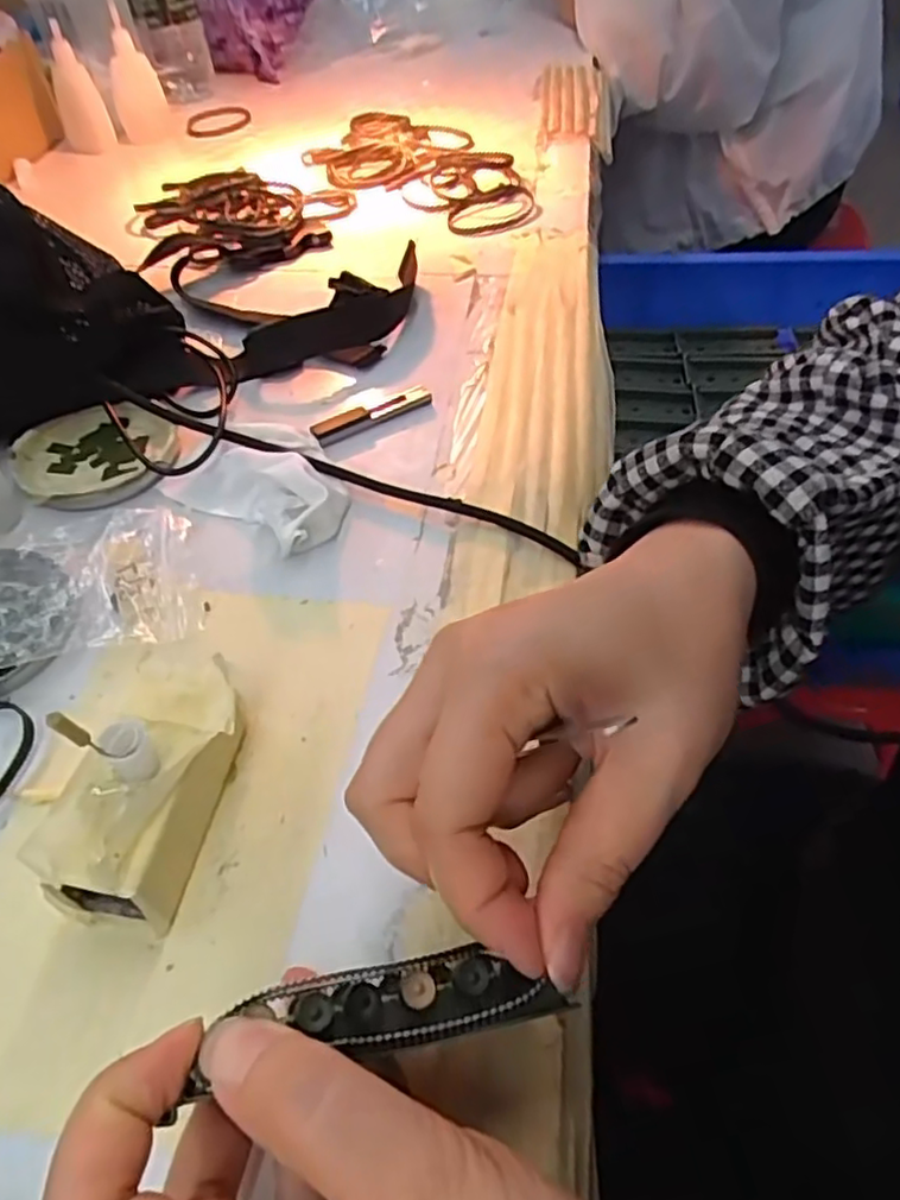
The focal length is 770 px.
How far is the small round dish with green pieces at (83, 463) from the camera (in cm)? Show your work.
Edges: (13, 479), (177, 436)
Actual size: about 8.7 cm
Size in the image = sqrt((177 - 13)^2 + (479 - 436)^2) = 170 px
Depth = focal length * actual size / size in the image = 770 * 8.7 / 170 = 39.4 cm
